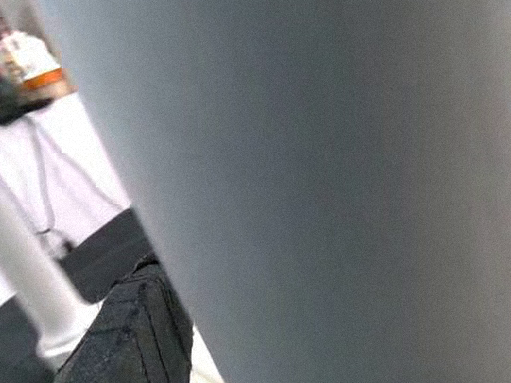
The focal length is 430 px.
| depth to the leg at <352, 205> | 0.05 m |
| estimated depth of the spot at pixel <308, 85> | 0.05 m |
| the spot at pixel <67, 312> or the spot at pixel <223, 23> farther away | the spot at pixel <67, 312> |
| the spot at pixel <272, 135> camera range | 0.05 m |
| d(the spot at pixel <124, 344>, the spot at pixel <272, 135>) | 0.04 m |
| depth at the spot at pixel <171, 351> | 0.08 m |
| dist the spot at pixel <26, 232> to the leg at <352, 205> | 0.36 m |
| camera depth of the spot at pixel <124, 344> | 0.07 m |
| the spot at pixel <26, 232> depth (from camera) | 0.35 m |
